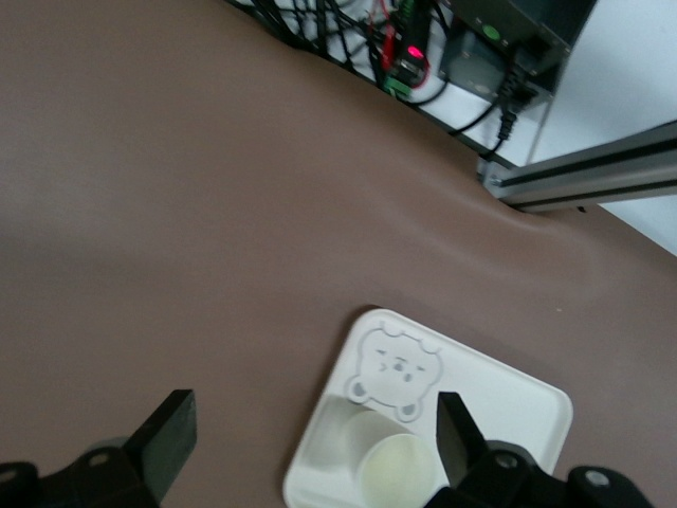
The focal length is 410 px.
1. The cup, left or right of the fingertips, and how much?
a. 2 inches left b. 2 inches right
b. 2 inches right
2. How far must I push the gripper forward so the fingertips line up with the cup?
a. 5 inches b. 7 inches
b. 7 inches
